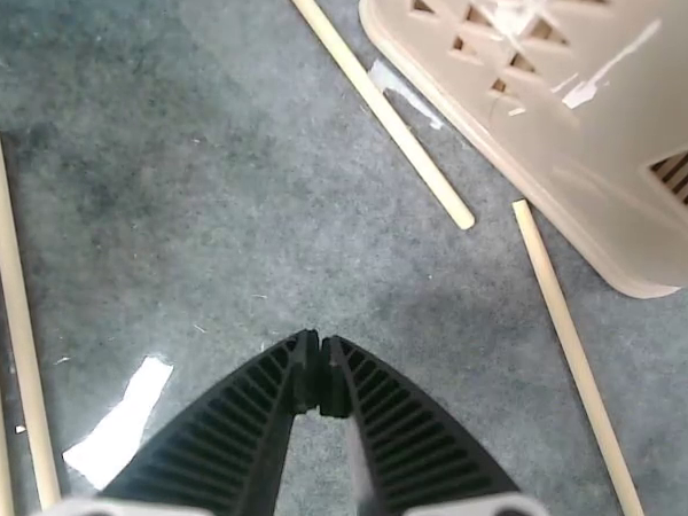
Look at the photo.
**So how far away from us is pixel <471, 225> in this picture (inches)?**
6.7

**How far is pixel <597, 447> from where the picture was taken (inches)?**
6.6

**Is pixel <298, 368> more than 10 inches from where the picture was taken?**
No

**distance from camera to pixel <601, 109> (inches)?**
4.3

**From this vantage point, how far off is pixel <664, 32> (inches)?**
3.2

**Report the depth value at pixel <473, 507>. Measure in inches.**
2.9

